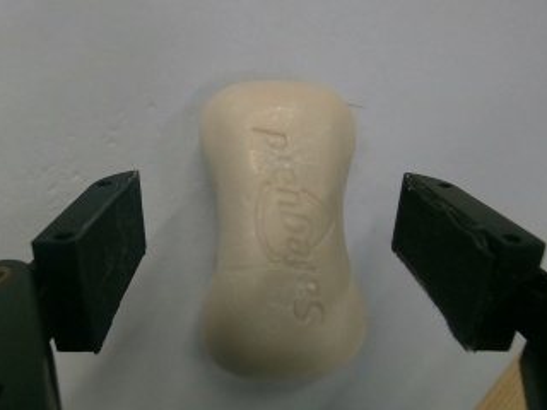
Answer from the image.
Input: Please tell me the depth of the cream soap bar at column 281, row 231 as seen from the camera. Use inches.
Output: About 4.2 inches
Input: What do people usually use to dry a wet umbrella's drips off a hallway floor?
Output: A mop or an old towel
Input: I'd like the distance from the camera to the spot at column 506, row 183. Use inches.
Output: About 6.1 inches
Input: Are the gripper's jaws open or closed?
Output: The jaws are open, with a wide gap between them.
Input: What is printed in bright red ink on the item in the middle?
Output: There's no red ink on it; its lettering is pressed into the surface in the same colour.
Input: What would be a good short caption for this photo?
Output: Soap bar between black gripper jaws
